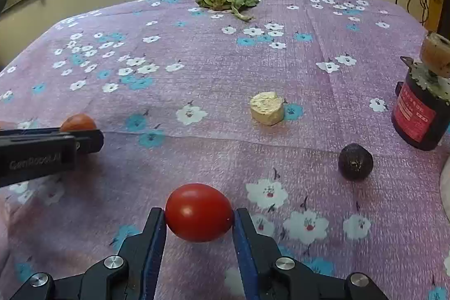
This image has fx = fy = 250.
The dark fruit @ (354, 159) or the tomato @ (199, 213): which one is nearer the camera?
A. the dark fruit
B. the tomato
B

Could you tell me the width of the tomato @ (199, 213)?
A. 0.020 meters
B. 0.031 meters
B

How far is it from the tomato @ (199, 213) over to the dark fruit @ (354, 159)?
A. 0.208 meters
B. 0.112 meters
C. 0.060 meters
B

